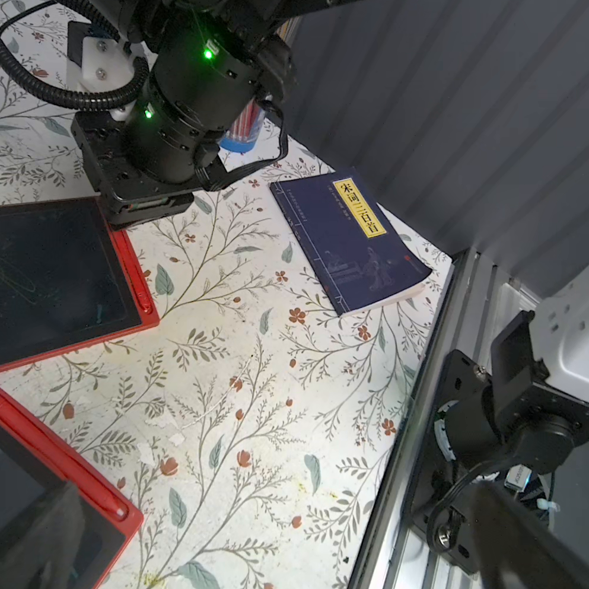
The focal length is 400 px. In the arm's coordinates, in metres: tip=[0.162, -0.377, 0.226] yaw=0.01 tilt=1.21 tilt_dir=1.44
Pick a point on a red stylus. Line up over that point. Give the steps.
Red stylus: at (137, 283)
Spot straight below the gripper: (151, 587)
Offset right in the image ≈ -0.052 m
Offset up in the image ≈ 0.203 m
Image right, in the arm's axes = (cos(yaw), sin(yaw)) = (cos(0.01), sin(0.01)) = (1.000, 0.010)
Image up, in the arm's axes = (-sin(yaw), cos(yaw)) = (-0.010, 1.000)
Move = offset right × image right + offset up × image up = -0.052 × (1.000, 0.010) + 0.203 × (-0.010, 1.000) = (-0.054, 0.202) m
New position = tip + move = (0.162, -0.377) + (-0.054, 0.202) = (0.108, -0.175) m
Length of the move = √((-0.054)² + 0.202²) = 0.209 m
Lined up before moving (within 0.02 m)? 0.209 ≥ 0.02, so no
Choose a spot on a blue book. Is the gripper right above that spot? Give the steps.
Blue book: at (349, 239)
Spot straight below the gripper: (151, 587)
Offset right in the image ≈ 0.170 m
Offset up in the image ≈ 0.320 m
Image right, in the arm's axes = (cos(yaw), sin(yaw)) = (cos(0.01), sin(0.01)) = (1.000, 0.010)
Image up, in the arm's axes = (-sin(yaw), cos(yaw)) = (-0.010, 1.000)
Move = offset right × image right + offset up × image up = 0.170 × (1.000, 0.010) + 0.320 × (-0.010, 1.000) = (0.167, 0.322) m
New position = tip + move = (0.162, -0.377) + (0.167, 0.322) = (0.329, -0.055) m
Length of the move = √(0.167² + 0.322²) = 0.363 m
Lined up (within 0.02 m)? 0.363 ≥ 0.02, so no
